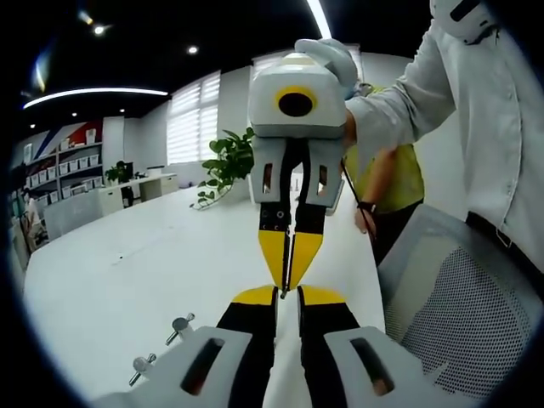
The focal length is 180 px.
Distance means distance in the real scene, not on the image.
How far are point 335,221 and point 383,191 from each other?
0.677 ft

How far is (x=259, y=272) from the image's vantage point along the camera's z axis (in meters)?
0.330

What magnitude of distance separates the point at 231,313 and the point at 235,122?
9.730 ft

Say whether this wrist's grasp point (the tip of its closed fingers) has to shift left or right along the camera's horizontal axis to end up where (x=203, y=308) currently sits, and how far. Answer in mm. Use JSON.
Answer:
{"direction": "left", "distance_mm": 128}

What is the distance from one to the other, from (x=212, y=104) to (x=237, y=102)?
639 mm

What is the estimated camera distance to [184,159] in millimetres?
3240

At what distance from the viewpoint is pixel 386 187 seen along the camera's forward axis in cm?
56.5

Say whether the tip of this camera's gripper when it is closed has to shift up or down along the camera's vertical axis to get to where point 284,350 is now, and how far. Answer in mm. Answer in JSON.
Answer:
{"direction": "down", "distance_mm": 116}

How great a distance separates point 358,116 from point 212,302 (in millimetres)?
340

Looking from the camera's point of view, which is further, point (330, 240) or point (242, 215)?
point (242, 215)

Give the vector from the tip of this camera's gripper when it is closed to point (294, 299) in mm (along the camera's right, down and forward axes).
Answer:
(13, 88, 143)

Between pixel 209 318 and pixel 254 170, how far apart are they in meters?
0.220

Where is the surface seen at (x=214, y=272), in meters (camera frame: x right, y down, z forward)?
(-0.138, 0.129, 0.321)

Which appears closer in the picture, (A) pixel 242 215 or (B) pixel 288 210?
(B) pixel 288 210

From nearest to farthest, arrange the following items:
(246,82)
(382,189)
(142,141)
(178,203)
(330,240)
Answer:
(330,240) → (382,189) → (178,203) → (246,82) → (142,141)

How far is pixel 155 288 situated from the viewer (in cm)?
24.6

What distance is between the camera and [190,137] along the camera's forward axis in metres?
3.059

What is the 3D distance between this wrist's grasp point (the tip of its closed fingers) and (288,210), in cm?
6.2

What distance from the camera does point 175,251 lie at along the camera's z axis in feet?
1.262

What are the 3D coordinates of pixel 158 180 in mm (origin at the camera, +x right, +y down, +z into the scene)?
(-2184, -465, 2544)

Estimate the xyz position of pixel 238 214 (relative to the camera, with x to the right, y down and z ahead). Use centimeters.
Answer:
(-17.2, 2.7, 66.1)

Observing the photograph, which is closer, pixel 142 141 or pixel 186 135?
pixel 186 135

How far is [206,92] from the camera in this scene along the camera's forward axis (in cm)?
270.6

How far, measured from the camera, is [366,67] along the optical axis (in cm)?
174.3

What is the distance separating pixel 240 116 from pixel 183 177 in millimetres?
1825

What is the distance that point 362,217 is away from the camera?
52.7cm

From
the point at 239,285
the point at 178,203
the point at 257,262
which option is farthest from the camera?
the point at 178,203
